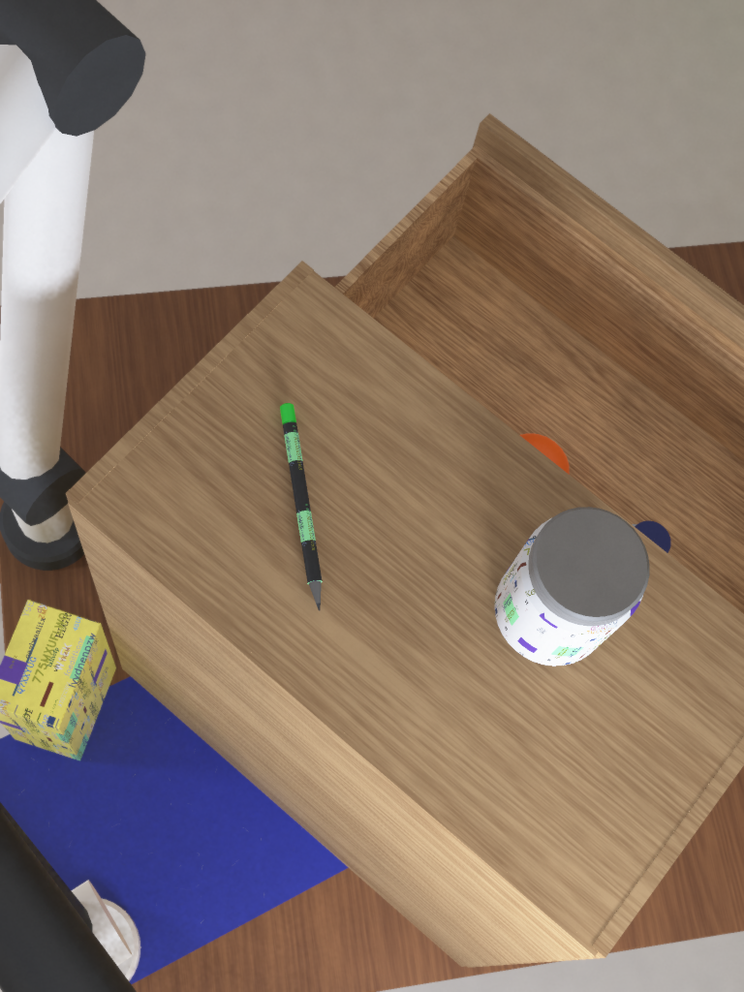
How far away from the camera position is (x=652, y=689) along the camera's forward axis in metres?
0.862

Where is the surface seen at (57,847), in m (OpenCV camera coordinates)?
(-0.293, 0.327, 1.258)

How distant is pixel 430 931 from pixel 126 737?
13.40 inches

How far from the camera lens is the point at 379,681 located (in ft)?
2.775

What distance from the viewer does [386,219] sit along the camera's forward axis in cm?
252.6

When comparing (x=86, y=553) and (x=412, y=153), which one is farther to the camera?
(x=412, y=153)

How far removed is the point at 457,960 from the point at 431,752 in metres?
0.491

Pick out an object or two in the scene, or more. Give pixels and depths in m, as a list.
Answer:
- box [54,679]: 1.135 m
- pen [301,501]: 0.871 m

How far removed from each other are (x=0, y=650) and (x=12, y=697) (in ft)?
3.605

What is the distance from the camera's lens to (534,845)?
821 millimetres

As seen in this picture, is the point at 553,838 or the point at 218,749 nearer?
the point at 553,838

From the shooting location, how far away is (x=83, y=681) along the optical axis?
3.825ft

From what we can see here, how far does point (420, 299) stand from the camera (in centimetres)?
111.7

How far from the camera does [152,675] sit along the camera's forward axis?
120.7 centimetres

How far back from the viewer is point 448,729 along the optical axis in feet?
2.755

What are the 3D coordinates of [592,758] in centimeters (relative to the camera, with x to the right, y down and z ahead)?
(13.8, 16.4, 84.3)

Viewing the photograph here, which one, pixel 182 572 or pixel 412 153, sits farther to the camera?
pixel 412 153

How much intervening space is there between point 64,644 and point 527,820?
1.589 ft
